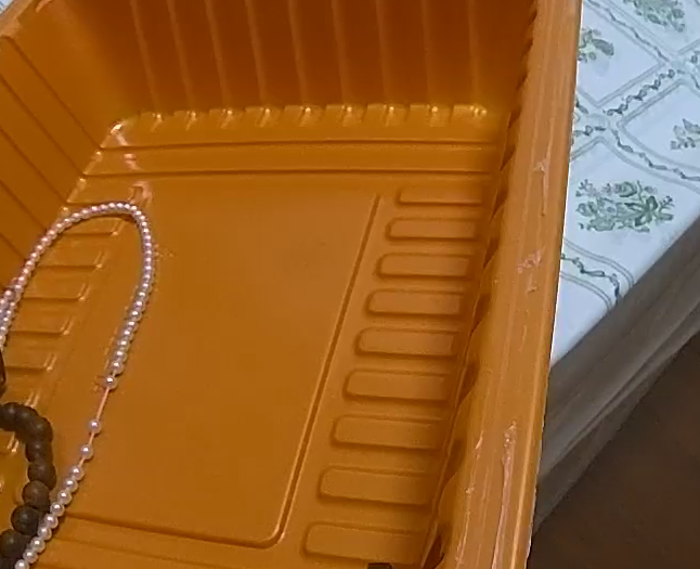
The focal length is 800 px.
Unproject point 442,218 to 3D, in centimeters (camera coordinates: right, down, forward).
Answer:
(2.8, -2.0, 24.7)

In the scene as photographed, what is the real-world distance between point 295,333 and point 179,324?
3.7 cm

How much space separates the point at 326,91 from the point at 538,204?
16.4cm

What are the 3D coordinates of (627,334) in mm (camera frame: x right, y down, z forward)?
(137, 23, 384)

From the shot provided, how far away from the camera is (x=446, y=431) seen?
19.7 cm

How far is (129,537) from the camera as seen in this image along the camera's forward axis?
7.67 inches

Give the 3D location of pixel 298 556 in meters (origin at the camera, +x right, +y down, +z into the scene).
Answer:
(-0.013, 0.064, 0.185)

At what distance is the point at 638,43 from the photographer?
1.473ft

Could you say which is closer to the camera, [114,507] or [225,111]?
[114,507]

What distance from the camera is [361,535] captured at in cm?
18.5

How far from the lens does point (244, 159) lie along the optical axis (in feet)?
0.93

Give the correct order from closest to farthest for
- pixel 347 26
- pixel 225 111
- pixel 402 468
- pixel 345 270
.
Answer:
1. pixel 402 468
2. pixel 345 270
3. pixel 347 26
4. pixel 225 111

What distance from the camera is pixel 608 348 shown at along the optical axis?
1.185 feet

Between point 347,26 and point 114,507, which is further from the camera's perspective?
point 347,26

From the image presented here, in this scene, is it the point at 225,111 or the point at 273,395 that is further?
the point at 225,111

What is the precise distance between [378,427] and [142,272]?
0.10m

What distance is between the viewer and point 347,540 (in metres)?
0.18

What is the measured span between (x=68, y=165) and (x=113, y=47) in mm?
50

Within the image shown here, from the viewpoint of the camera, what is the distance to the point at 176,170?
0.29 metres

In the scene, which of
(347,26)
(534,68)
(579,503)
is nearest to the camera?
(534,68)

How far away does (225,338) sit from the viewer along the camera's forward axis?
23.2 centimetres

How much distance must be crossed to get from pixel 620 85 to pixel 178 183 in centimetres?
25.7

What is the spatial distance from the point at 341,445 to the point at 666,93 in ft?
1.05
